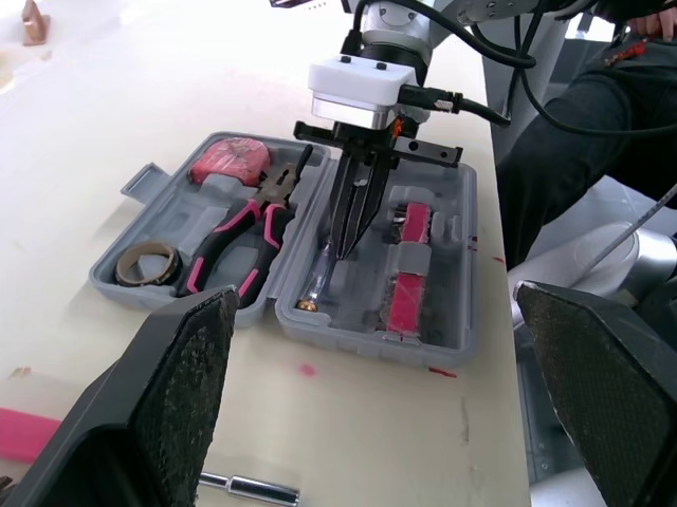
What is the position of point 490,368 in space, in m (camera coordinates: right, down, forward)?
(0.086, 0.065, 0.239)

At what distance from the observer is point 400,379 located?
23.0 centimetres

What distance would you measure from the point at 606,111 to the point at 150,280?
86.3cm

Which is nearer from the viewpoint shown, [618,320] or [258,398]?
[618,320]

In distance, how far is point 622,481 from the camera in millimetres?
66

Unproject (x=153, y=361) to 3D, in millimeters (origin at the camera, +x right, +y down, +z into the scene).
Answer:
(-29, 16, 63)

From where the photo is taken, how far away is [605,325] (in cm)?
7.1

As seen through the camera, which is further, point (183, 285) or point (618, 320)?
point (183, 285)

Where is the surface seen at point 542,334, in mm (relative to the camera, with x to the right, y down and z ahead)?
(45, 18, 92)

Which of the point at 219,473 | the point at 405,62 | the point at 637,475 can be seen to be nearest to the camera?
the point at 637,475

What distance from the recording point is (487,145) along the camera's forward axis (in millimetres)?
414

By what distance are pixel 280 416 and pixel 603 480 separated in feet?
0.551

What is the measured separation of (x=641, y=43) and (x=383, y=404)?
3.175 ft

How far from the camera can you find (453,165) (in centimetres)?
24.3

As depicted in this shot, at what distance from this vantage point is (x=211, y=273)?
269 millimetres

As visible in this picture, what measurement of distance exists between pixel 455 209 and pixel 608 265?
7.98 inches

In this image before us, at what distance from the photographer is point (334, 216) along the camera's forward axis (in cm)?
27.5

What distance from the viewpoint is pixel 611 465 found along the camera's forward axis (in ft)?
0.226

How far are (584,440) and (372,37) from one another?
9.51 inches

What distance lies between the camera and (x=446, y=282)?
270mm

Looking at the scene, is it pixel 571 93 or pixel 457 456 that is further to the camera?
pixel 571 93

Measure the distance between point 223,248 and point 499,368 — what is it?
0.191 metres

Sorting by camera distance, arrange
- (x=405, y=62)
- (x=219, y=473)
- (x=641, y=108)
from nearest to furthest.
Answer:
(x=219, y=473) → (x=405, y=62) → (x=641, y=108)
